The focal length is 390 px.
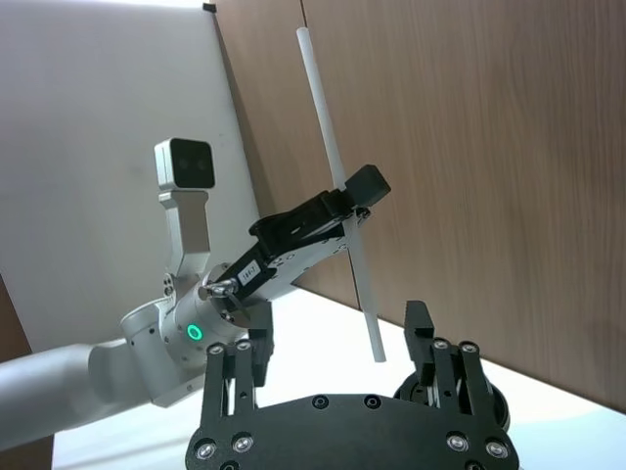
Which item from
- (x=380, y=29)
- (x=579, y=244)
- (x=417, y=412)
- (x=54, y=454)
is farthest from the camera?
(x=54, y=454)

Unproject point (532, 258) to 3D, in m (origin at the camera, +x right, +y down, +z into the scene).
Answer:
(0.229, 0.024, 0.395)

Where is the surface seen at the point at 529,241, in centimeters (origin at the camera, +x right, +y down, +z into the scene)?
(22.4, 0.6, 39.1)

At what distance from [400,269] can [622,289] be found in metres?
0.284

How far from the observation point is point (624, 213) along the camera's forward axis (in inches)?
12.23

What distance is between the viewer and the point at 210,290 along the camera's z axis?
27.6 centimetres

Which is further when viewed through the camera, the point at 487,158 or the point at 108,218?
the point at 108,218

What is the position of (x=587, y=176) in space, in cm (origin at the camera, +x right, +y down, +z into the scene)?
(23.6, -5.0, 32.5)

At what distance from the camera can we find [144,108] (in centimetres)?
83.4

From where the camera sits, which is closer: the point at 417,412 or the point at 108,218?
the point at 417,412

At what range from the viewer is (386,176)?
0.542 meters

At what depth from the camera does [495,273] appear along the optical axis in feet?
1.447

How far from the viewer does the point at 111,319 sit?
0.863 metres

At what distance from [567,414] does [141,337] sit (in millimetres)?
420

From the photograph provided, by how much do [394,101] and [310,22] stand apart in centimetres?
20.9

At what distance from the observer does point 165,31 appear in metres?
0.833

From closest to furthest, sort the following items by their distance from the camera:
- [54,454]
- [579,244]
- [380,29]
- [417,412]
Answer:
[417,412] < [579,244] < [380,29] < [54,454]

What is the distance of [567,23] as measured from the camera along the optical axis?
30.3 centimetres

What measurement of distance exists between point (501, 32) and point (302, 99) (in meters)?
0.372

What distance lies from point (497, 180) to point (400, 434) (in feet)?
1.168

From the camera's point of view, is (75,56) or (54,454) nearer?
(54,454)

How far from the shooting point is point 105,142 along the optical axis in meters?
0.807

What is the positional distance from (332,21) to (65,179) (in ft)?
2.017
